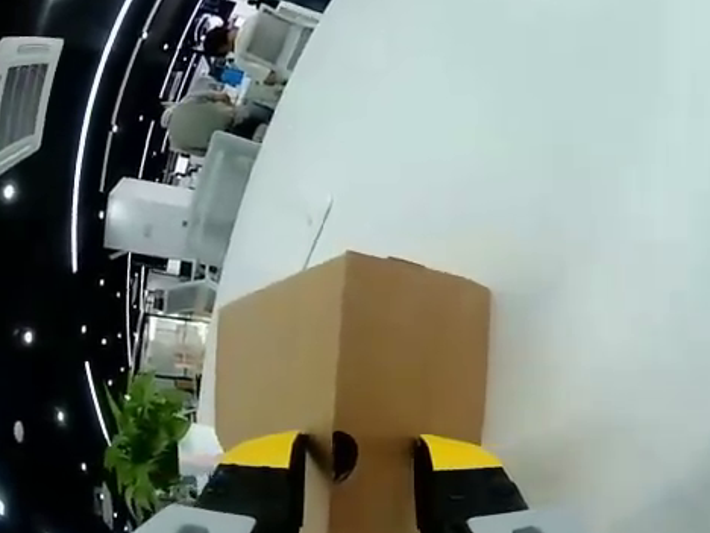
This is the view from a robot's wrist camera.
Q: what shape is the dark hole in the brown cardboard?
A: it looks round, like a circle or oval.
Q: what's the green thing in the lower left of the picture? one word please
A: plant
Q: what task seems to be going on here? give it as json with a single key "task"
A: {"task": "gripping a cardboard box on a white table"}
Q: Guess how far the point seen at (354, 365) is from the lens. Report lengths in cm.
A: 10.6 centimeters
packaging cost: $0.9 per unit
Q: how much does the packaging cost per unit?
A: $0.9 per unit
